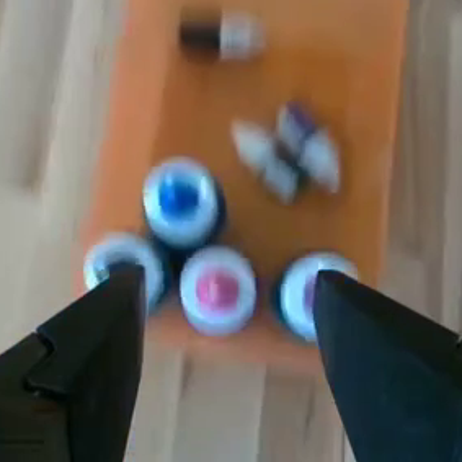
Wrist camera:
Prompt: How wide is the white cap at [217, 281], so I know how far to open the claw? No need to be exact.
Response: about 3 centimetres

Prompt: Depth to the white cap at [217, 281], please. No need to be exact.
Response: about 19 centimetres

